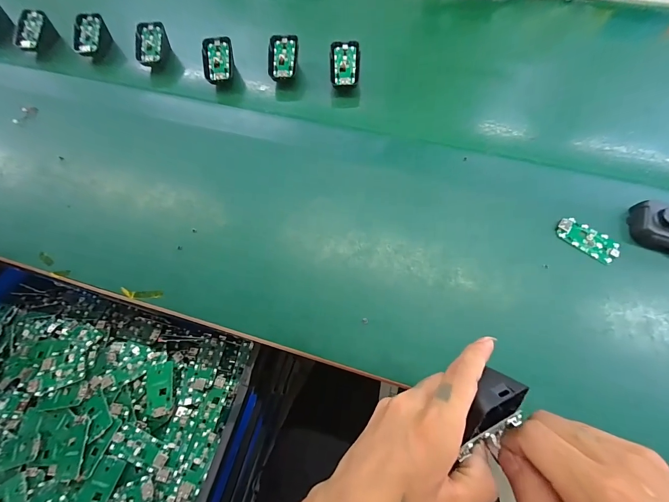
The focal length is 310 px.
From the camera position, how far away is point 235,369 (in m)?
0.408

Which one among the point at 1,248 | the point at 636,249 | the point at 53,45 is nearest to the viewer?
the point at 636,249

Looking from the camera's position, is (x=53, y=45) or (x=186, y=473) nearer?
(x=186, y=473)

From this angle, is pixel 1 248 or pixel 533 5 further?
pixel 533 5

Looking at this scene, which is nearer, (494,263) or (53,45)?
(494,263)

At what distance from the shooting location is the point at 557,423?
0.192 metres

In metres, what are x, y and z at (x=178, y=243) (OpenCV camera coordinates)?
(-0.186, -0.008, 0.368)

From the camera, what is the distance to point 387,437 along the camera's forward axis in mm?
189

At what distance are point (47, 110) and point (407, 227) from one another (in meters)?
0.577

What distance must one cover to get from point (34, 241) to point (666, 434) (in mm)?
698

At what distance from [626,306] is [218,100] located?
596 mm

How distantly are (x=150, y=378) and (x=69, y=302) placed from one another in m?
0.193

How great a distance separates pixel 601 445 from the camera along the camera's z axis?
0.173m

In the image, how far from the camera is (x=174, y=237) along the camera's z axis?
371 millimetres

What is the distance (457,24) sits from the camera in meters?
0.589

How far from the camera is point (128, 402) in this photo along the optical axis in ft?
1.256

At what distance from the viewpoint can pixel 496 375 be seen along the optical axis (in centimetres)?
20.8

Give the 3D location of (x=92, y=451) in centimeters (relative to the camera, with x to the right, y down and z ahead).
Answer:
(-27.0, 22.3, 34.4)

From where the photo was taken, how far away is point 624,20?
583 millimetres

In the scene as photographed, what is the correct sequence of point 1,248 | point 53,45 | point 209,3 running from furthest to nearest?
point 209,3, point 53,45, point 1,248

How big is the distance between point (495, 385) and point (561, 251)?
0.223 meters

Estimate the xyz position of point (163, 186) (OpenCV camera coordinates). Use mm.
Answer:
(-225, -84, 406)

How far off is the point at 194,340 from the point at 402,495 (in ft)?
1.134
